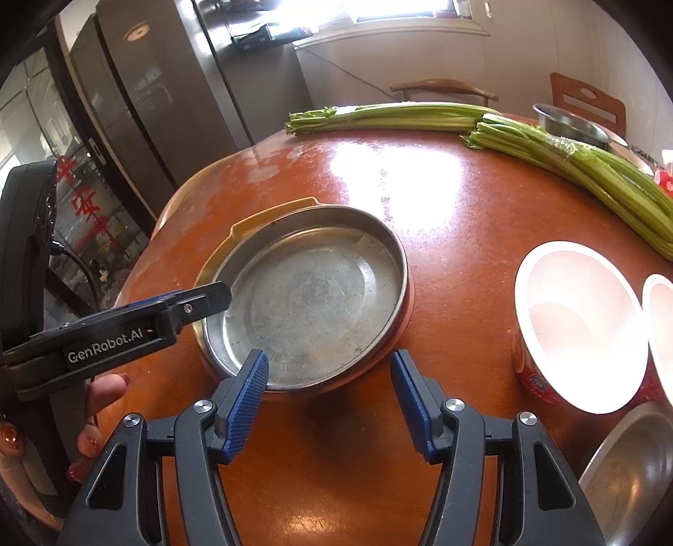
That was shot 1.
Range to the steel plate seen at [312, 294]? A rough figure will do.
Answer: Somewhere near 172 mm.
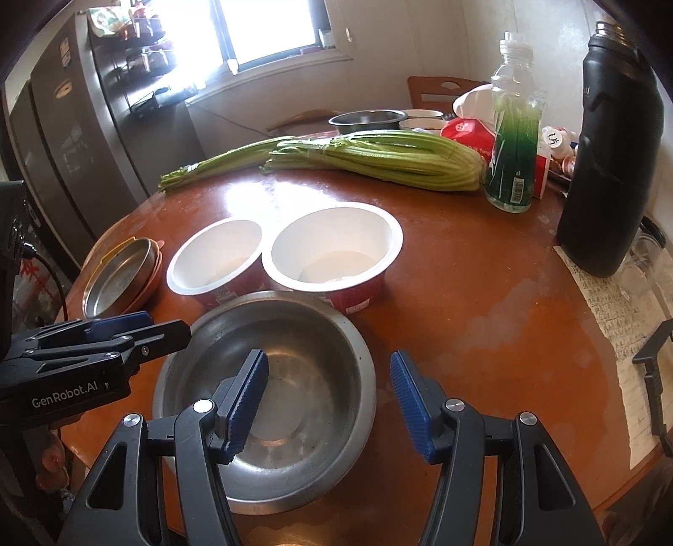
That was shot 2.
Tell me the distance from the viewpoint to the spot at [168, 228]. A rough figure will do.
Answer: About 409 mm.
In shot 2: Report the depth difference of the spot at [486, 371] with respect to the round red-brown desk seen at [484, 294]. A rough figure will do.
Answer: Just about -43 mm.
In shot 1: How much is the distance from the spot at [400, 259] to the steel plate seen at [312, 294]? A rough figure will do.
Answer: They're about 62 mm apart.
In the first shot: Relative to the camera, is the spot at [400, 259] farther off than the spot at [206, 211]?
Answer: No.
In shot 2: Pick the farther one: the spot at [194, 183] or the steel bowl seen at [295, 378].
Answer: It would be the spot at [194, 183].
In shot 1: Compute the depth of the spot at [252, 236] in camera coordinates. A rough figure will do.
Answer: It's roughly 197 mm from the lens.
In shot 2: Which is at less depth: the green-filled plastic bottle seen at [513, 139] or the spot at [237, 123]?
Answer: I'd say the green-filled plastic bottle seen at [513, 139].
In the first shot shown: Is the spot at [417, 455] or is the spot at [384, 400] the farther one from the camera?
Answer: The spot at [384, 400] is further.
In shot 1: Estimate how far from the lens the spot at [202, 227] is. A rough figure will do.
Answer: The spot at [202, 227] sits about 327 mm away.
